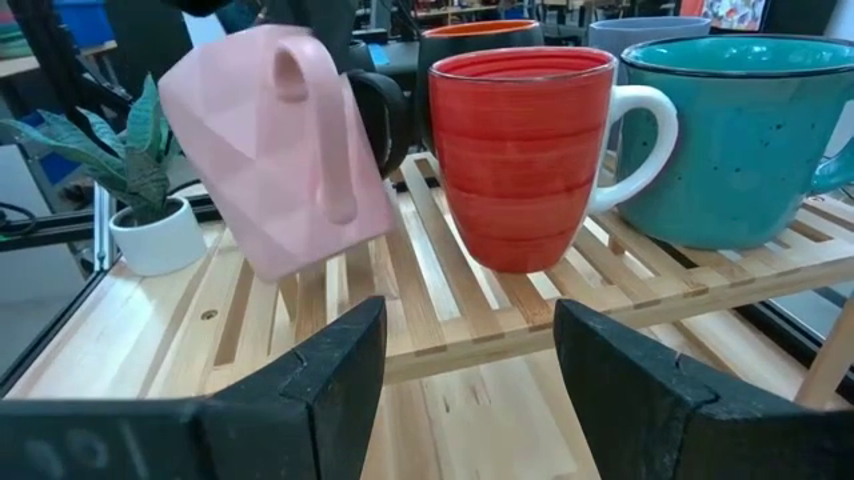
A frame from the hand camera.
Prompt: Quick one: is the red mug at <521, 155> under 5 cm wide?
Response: no

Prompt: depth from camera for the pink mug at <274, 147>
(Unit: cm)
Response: about 17.9 cm

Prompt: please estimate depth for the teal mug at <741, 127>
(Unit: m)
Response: about 0.205 m

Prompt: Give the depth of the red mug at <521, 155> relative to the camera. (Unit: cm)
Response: about 19.2 cm

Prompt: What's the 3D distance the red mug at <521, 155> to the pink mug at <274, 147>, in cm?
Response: about 10.6 cm

